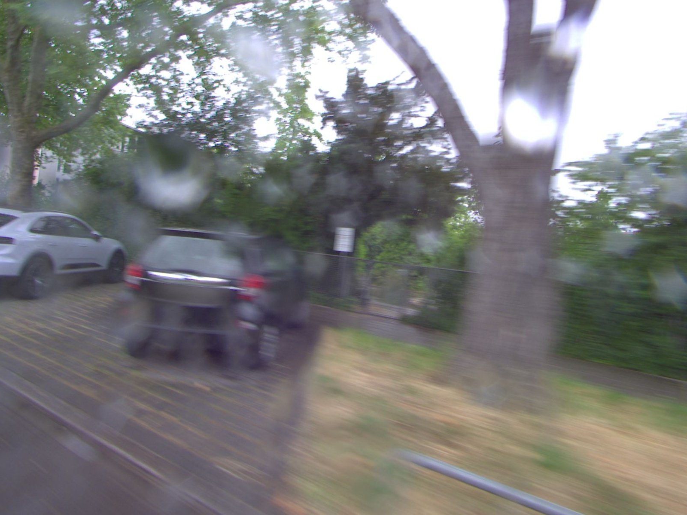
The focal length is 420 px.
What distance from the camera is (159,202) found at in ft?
50.1

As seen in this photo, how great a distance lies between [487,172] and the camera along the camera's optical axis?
4.13 meters

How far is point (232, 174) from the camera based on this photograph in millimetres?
14000

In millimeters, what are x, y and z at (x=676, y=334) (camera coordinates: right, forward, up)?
(5373, 6548, -1197)

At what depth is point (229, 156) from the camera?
47.2ft

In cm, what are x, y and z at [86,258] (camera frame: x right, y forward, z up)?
(-572, 979, -3)

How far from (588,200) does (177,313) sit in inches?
372

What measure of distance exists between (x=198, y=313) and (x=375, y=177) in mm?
6281

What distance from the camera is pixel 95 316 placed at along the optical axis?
7269mm

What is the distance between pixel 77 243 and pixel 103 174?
822cm

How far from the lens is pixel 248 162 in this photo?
14.3 metres

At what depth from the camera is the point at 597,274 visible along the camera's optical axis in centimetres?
716

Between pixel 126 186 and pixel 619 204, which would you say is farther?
pixel 126 186

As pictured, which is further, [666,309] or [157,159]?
[157,159]

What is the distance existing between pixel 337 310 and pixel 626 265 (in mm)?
6047

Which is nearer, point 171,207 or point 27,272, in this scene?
point 27,272

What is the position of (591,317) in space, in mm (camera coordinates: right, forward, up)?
(4402, 7265, -1025)

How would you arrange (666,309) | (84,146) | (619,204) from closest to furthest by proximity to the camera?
(666,309) < (619,204) < (84,146)

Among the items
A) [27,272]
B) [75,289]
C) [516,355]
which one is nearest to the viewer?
[516,355]

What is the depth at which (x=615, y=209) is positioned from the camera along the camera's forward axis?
1072 cm

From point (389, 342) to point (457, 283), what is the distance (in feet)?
9.97

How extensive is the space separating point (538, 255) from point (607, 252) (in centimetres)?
467

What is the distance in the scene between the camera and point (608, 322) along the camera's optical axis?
7090 millimetres
